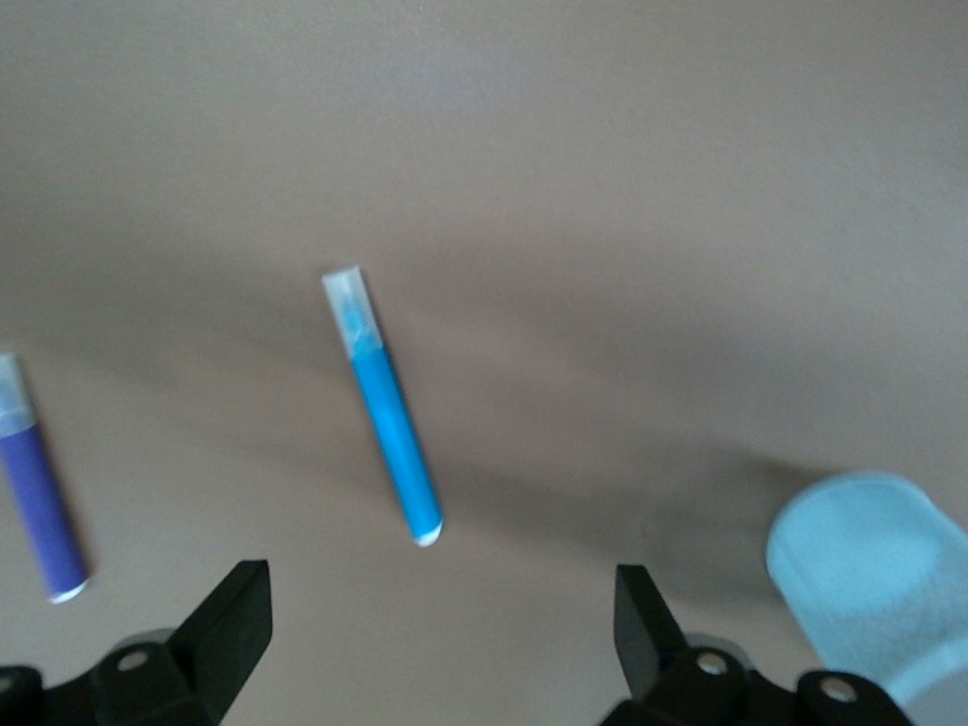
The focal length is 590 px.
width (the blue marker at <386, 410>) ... 16 mm
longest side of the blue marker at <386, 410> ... 134 mm
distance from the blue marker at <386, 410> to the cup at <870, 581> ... 252 mm
